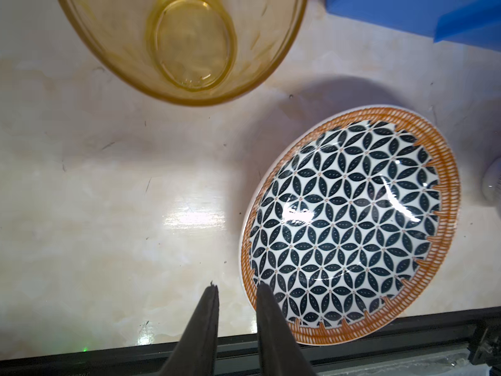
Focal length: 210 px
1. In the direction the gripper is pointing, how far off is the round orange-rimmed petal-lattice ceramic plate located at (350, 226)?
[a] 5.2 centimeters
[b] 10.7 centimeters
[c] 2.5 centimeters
b
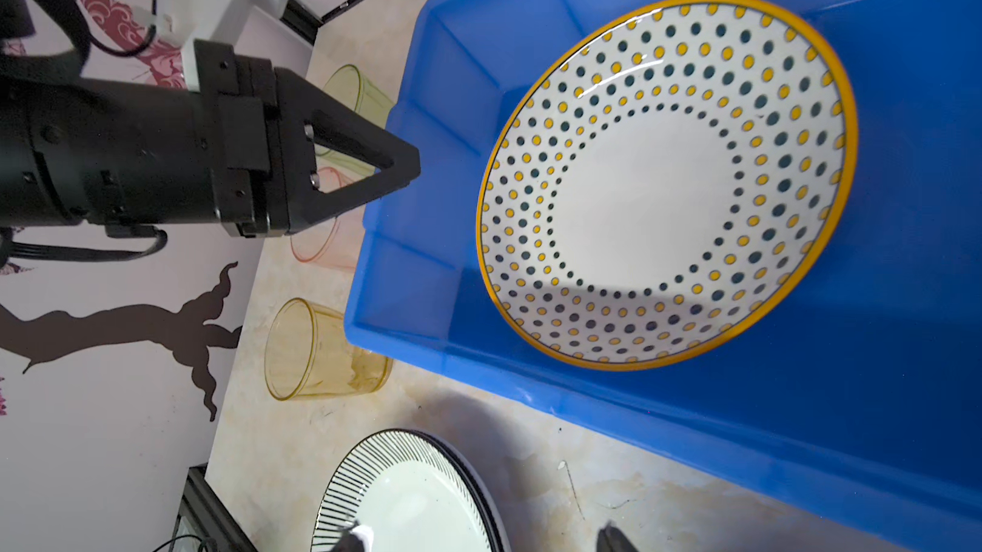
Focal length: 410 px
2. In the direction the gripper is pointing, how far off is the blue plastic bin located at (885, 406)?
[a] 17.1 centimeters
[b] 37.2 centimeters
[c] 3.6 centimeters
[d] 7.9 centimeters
d
